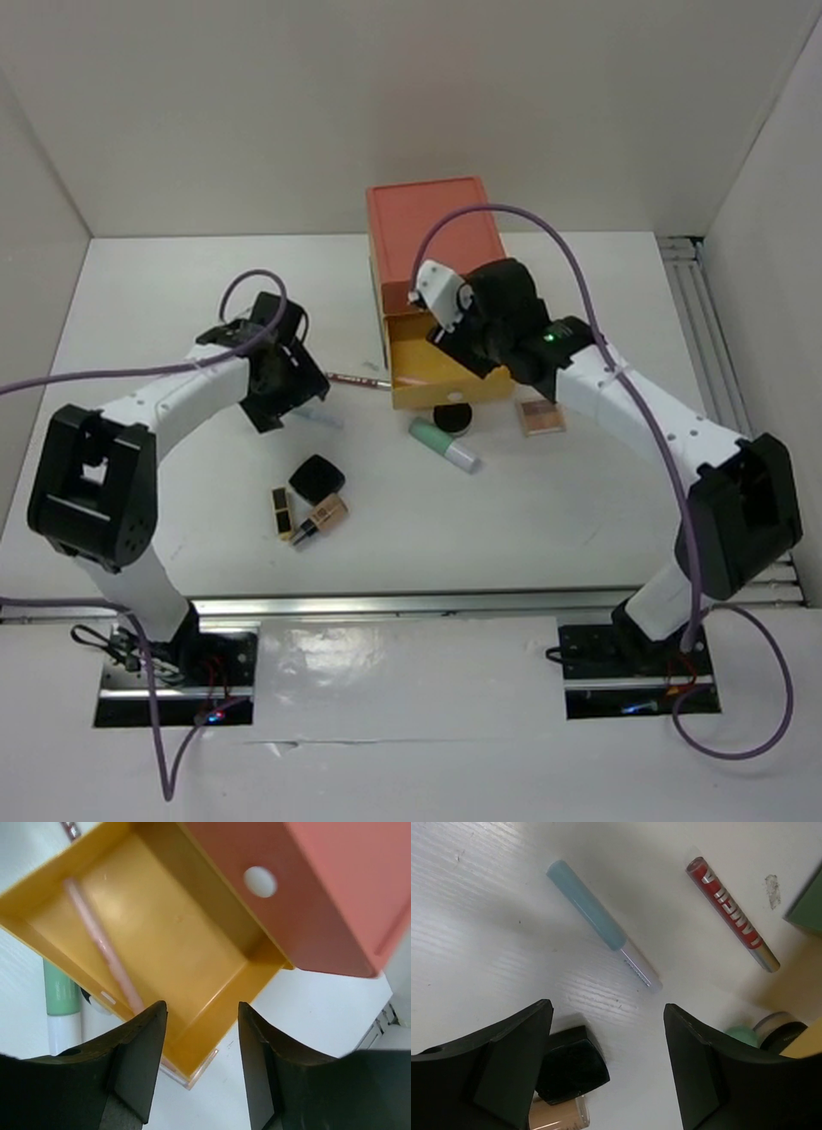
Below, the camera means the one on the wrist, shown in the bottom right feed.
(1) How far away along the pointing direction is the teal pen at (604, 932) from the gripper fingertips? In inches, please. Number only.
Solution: 2.2
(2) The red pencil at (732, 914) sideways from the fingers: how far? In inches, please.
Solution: right 3.7
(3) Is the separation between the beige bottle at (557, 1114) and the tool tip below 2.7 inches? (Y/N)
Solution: N.
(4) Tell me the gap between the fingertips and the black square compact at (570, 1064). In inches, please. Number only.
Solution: 3.6
